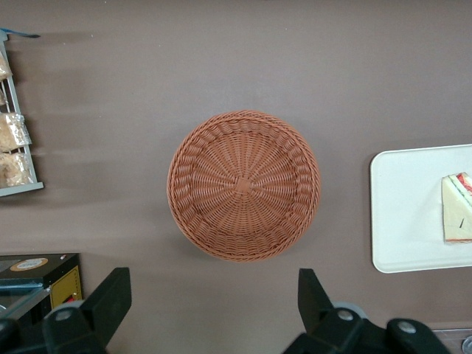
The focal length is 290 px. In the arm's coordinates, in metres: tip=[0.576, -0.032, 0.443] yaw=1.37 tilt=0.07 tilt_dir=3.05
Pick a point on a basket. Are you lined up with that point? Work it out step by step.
Basket: at (243, 185)
Going straight down, the gripper lands at: (232, 186)
Error right in the picture ≈ 0.023 m
Error up in the picture ≈ 0.003 m
Picture right, in the arm's axes = (cos(yaw), sin(yaw)) = (cos(1.37), sin(1.37)) = (0.199, 0.980)
Picture up, in the arm's axes = (-sin(yaw), cos(yaw)) = (-0.980, 0.199)
Move = error right · picture right + error up · picture up = 0.023 · (0.199, 0.980) + 0.003 · (-0.980, 0.199) = (0.002, 0.023) m
Target = tip + move = (0.576, -0.032) + (0.002, 0.023) = (0.578, -0.009) m
Distance to move = √(0.002² + 0.023²) = 0.023 m
Lined up (within 0.02 m)? 0.023 ≥ 0.02, so no
